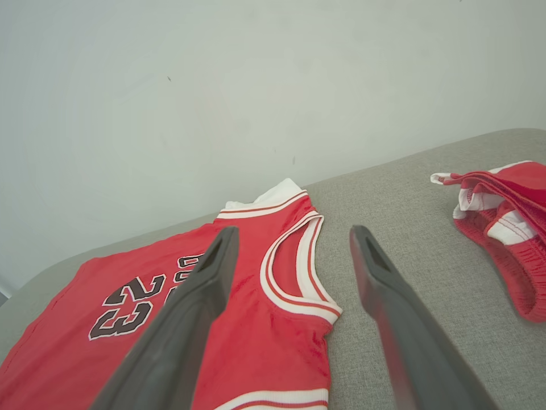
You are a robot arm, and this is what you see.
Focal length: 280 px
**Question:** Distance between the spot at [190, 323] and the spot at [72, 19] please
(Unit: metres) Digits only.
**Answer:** 0.697

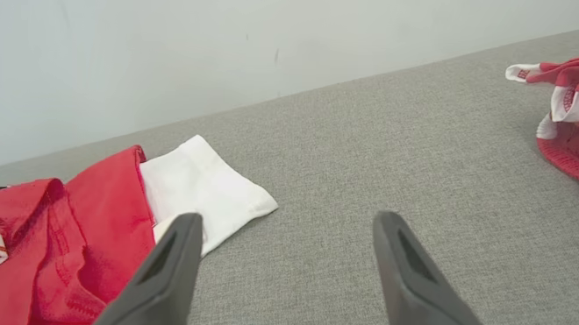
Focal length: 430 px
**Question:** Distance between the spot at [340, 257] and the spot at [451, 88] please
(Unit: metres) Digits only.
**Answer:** 0.214

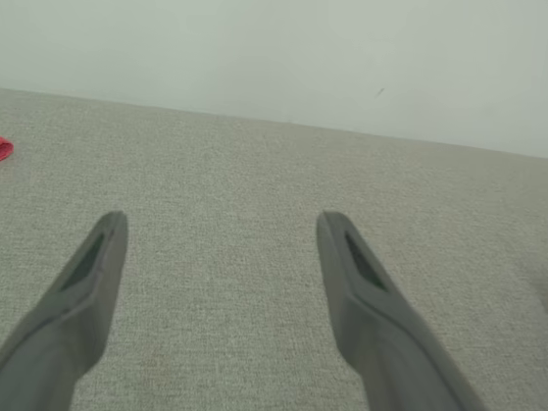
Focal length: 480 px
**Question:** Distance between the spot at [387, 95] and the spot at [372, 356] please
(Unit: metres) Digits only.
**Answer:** 0.645

